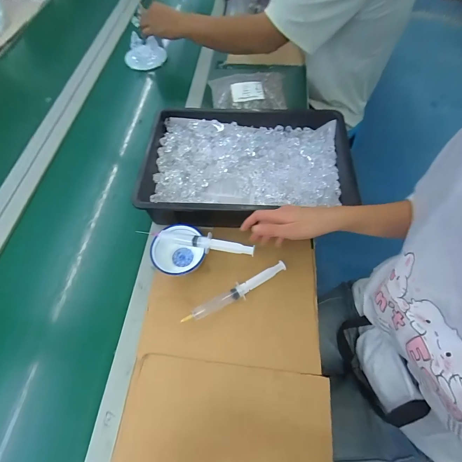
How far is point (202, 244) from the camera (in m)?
0.46
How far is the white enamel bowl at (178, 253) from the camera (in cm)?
49.1
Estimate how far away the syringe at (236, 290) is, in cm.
47.3
